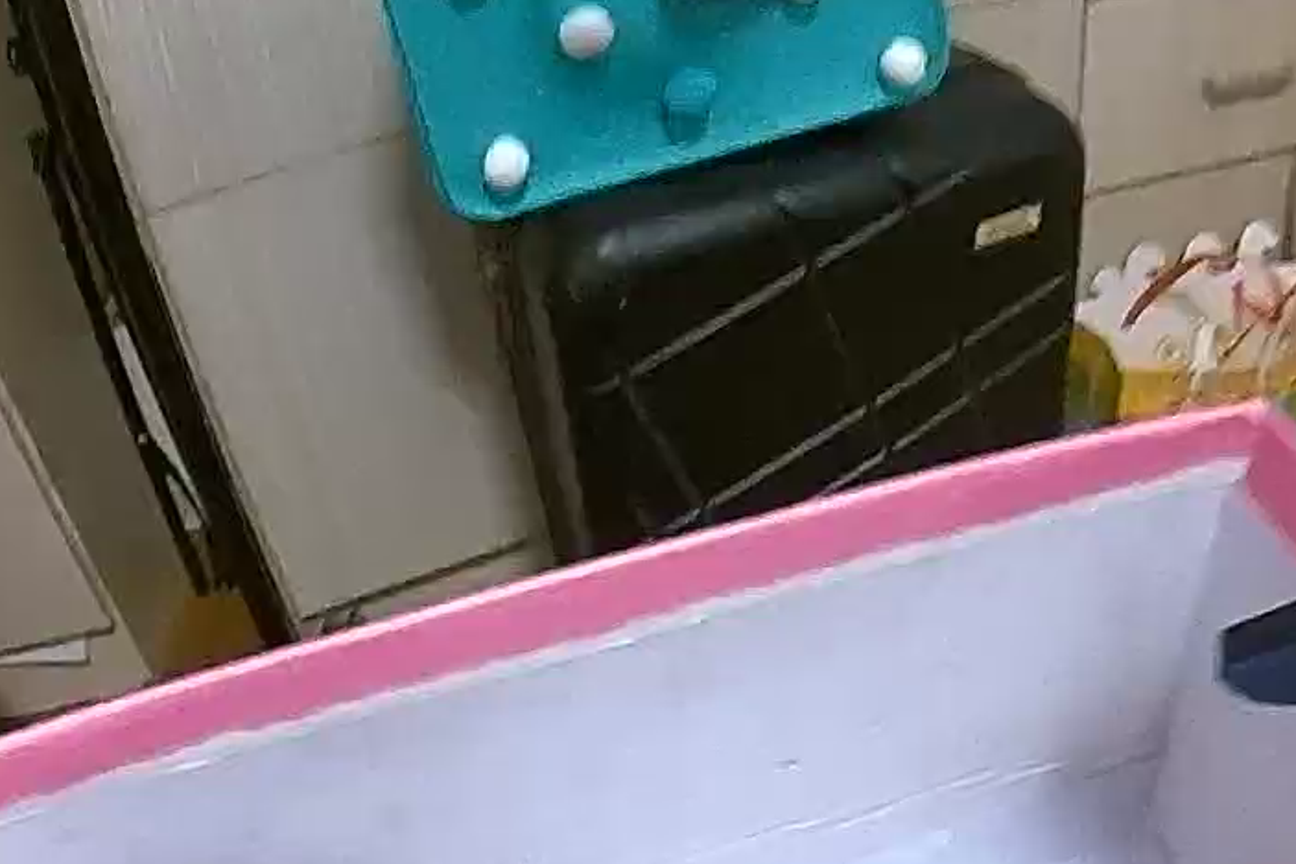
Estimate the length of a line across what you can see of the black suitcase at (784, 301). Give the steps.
Actual span ≈ 36.0 cm
Edges: (512, 372), (1078, 225)
Apparent span = √((1078 − 512)² + (372 − 225)²) = 585 px
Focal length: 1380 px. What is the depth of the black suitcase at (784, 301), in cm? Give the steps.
Distance = focal length × actual span / apparent span = 1380 × 36.0 / 585 = 84.9 cm
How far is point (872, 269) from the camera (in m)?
0.77
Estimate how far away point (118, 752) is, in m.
0.17
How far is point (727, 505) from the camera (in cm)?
84.3
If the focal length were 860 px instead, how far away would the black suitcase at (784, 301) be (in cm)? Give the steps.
Distance = focal length × actual span / apparent span = 860 × 36.0 / 585 = 52.9 cm
